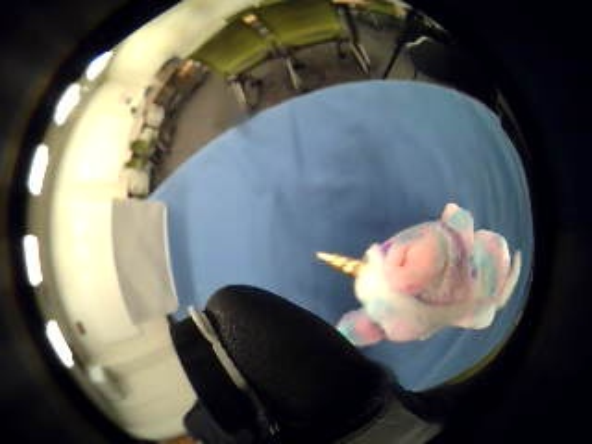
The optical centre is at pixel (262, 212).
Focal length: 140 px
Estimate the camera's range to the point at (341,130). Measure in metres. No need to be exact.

0.13 metres

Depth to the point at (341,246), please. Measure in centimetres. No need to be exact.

13 centimetres

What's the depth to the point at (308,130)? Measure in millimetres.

153 millimetres

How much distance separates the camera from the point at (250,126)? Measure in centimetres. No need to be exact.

20 centimetres

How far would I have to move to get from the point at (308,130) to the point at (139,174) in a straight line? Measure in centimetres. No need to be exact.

341 centimetres

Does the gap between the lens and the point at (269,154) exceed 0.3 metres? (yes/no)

No

